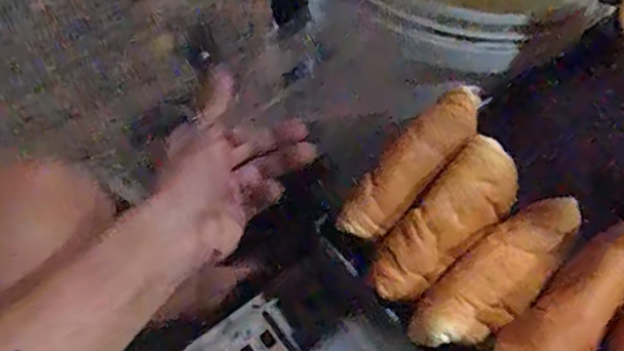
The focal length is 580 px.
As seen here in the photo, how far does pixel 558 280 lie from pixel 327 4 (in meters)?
0.311

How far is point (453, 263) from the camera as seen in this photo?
44.2cm

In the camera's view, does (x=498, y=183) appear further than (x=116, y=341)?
Yes

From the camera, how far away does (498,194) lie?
17.81 inches

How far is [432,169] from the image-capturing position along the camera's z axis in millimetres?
465

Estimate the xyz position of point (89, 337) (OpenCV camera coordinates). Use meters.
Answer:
(-0.116, 0.084, 0.302)

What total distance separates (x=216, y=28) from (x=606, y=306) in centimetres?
36.4

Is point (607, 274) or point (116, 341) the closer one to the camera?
point (116, 341)

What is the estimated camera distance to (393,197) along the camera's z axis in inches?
18.05

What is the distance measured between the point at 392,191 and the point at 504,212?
3.56 inches

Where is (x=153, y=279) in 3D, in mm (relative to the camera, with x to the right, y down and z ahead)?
(-89, 58, 324)

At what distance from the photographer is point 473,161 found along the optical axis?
1.457ft

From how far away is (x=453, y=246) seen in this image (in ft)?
1.465

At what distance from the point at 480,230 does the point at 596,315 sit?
10.3 cm

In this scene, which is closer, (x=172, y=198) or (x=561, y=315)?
(x=172, y=198)

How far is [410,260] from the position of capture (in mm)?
430

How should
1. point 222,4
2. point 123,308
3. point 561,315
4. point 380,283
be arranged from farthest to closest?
point 222,4, point 380,283, point 561,315, point 123,308

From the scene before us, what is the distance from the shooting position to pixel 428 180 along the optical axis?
0.466 m

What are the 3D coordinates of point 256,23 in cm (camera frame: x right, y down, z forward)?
(-5.1, -13.8, 52.7)

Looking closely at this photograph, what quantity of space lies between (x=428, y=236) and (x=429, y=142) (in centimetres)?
7.5

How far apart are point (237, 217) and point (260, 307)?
155 millimetres

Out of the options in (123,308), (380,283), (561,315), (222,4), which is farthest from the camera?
(222,4)

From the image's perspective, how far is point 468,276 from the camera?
414mm
